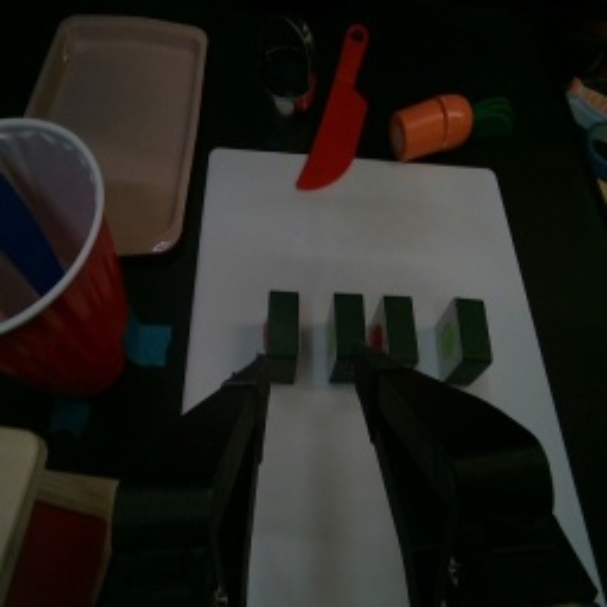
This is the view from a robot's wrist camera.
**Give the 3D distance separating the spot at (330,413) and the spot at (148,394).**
11.9 centimeters

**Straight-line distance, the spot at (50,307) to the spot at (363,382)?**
13.2 centimeters

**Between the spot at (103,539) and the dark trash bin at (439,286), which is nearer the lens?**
There isn't a dark trash bin in this view.

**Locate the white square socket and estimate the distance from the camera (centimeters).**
I can't find the white square socket in this picture.

